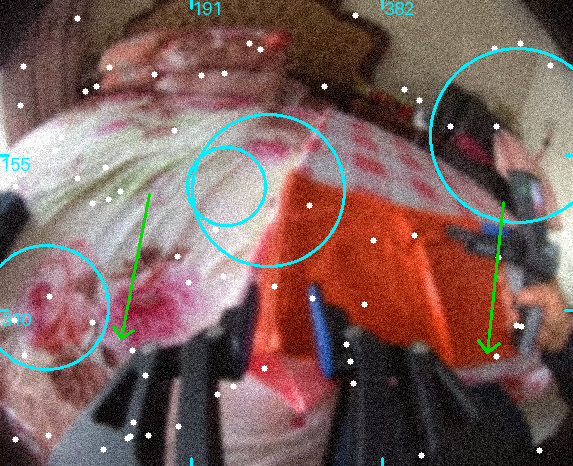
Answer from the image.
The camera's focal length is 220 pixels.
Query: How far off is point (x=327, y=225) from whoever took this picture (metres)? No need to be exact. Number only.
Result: 0.17
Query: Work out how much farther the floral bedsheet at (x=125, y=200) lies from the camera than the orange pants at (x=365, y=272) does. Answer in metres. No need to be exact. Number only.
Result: 0.14
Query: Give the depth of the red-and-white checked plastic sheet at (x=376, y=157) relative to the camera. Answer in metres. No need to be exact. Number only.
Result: 0.32
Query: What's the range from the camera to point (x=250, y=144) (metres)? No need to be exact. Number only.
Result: 0.49
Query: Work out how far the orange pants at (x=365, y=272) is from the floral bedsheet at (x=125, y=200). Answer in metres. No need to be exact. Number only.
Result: 0.36
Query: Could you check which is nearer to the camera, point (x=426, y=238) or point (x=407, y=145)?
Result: point (x=426, y=238)
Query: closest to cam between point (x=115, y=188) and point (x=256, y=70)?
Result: point (x=115, y=188)
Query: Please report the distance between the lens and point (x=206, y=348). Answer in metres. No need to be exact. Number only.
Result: 0.06
